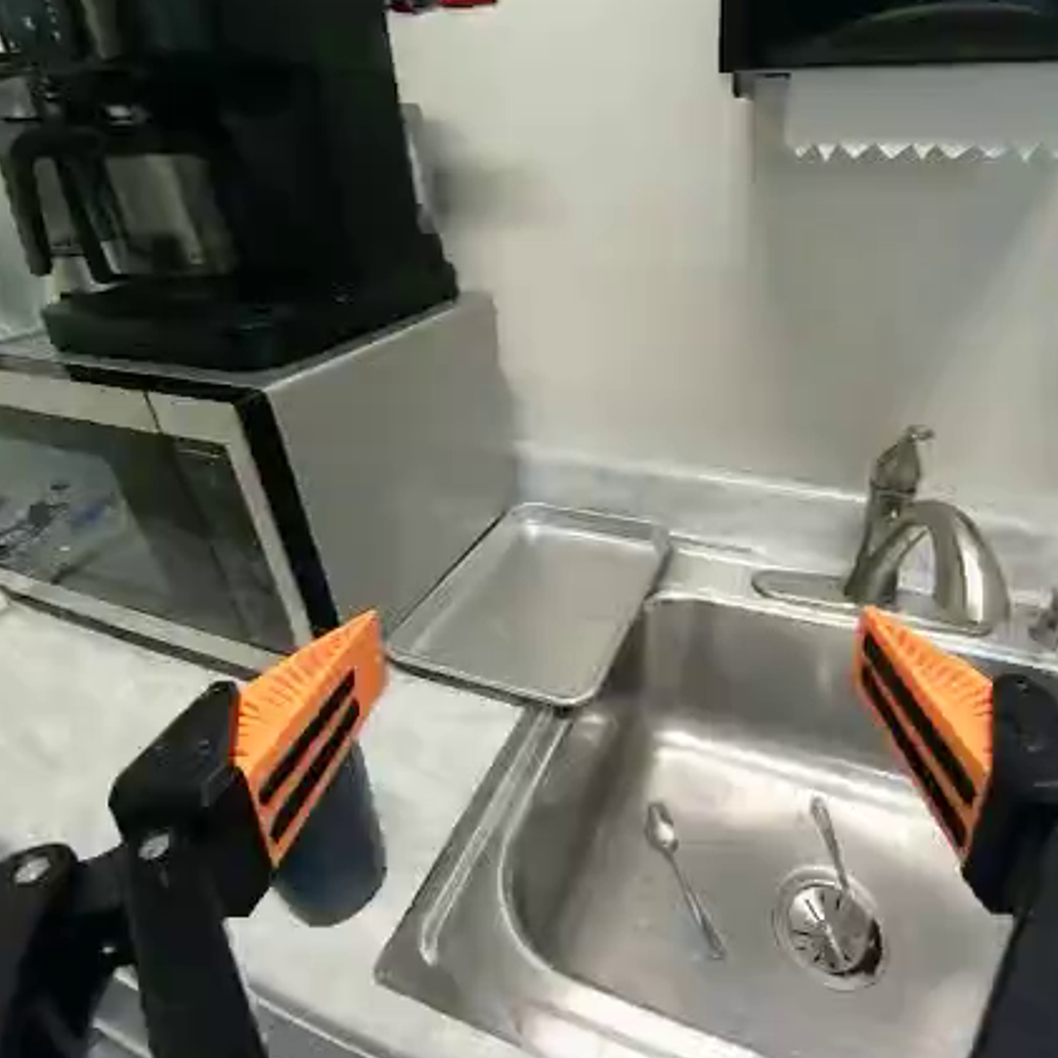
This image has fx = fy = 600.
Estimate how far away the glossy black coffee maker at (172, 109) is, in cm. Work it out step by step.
Physical span ≈ 31.2 cm
Edge pixels: (2, 152), (390, 56)
Span in pixels = √((390 − 2)² + (152 − 56)²) = 400 px
Depth = focal length × physical span ÷ span in pixels = 600 × 31.2 ÷ 400 = 46.8 cm
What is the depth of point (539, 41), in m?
0.631
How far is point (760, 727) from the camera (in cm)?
74.4
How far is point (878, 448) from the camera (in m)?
0.722
